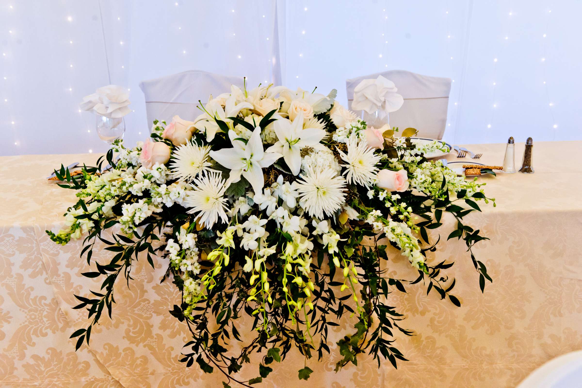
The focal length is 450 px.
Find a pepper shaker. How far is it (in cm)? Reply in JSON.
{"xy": [527, 158], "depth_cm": 146.7}
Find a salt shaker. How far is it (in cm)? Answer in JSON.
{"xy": [510, 157], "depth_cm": 146.0}
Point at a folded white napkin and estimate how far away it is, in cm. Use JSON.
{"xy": [108, 102], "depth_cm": 149.9}
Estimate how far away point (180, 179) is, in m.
0.98
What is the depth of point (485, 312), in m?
1.16
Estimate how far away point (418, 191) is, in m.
1.08
